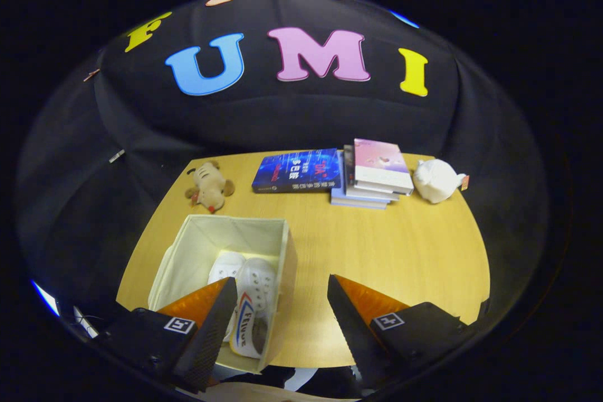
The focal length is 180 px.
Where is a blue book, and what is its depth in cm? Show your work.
Pixel: (295, 170)
Opposite edges: (255, 176), (341, 169)
Span in pixels = sqrt((341 - 255)**2 + (176 - 169)**2) = 86 px
Physical span ~ 26.3 cm
Depth = focal length * physical span / span in pixels = 180 * 26.3 / 86 = 55.0 cm
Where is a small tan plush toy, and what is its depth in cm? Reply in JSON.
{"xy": [210, 188], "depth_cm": 54.6}
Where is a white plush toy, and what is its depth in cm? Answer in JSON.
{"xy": [437, 179], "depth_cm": 38.1}
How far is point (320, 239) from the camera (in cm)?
42.7
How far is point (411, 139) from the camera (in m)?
0.662
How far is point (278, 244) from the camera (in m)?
0.334
